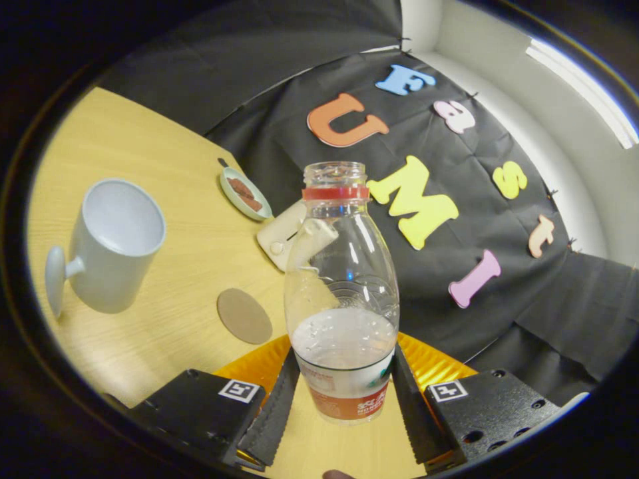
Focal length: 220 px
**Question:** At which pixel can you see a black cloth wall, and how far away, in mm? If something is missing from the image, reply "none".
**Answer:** (498, 280), 738 mm

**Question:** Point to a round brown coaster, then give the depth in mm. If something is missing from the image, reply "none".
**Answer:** (243, 315), 296 mm

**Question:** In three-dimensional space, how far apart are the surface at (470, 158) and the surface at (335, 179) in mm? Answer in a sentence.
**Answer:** The surface at (335, 179) lies at a distance from the surface at (470, 158) of about 1069 mm.

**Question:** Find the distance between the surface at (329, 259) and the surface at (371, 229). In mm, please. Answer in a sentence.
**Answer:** The surface at (371, 229) lies at a distance from the surface at (329, 259) of about 26 mm.

